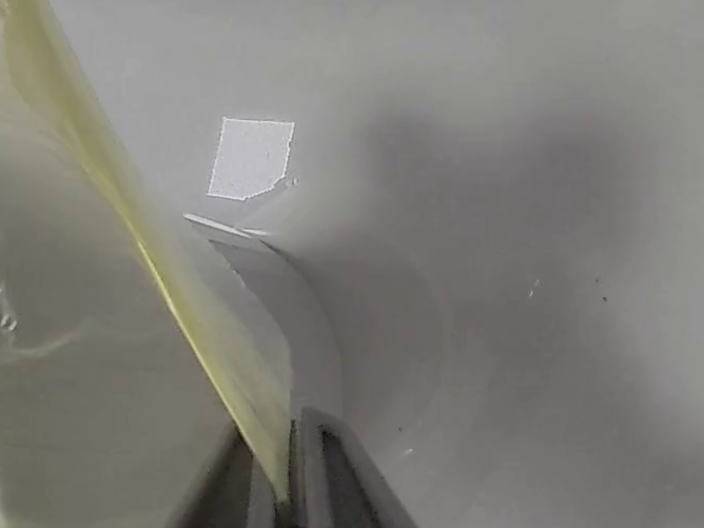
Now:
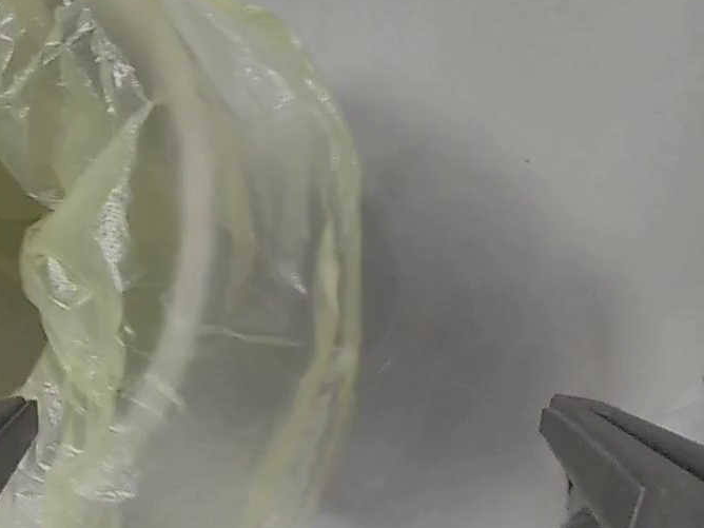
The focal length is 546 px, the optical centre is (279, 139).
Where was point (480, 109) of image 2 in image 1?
[548, 214]
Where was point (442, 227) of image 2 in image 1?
[473, 373]
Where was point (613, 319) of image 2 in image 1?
[676, 520]
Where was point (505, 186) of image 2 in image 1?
[568, 329]
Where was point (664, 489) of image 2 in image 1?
on the gripper
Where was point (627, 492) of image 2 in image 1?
on the gripper
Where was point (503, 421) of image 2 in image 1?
out of view
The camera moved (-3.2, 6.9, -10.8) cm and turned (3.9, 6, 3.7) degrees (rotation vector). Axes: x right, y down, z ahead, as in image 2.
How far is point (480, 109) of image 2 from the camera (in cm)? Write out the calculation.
Same point in image 1: (548, 214)
Lens distortion: too large to triangulate
Depth ≈ 37.4 cm
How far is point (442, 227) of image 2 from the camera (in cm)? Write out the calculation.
Same point in image 1: (473, 373)
Lens distortion: too large to triangulate
Depth ≈ 36.1 cm
